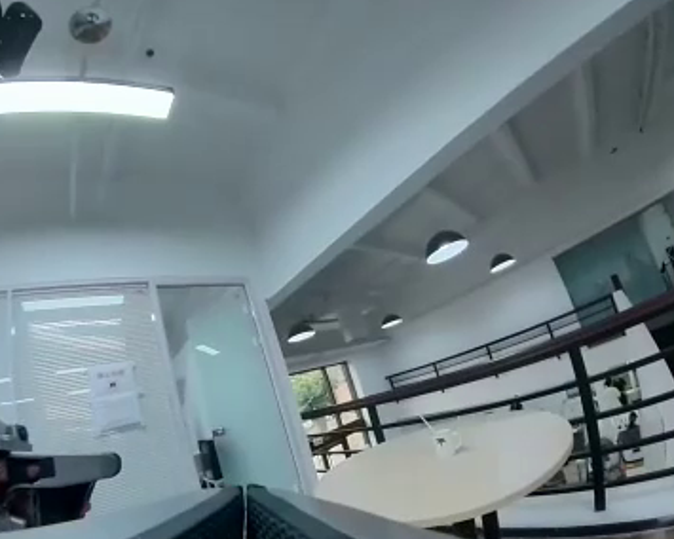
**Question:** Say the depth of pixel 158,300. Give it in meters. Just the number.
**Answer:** 1.97

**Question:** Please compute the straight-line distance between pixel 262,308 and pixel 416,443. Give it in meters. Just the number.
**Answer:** 1.85

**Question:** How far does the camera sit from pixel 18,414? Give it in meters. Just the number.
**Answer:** 0.87

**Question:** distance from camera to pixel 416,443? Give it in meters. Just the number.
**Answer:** 1.27

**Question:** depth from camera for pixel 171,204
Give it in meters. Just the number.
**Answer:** 2.58

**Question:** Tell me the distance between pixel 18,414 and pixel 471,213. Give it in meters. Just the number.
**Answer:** 7.57

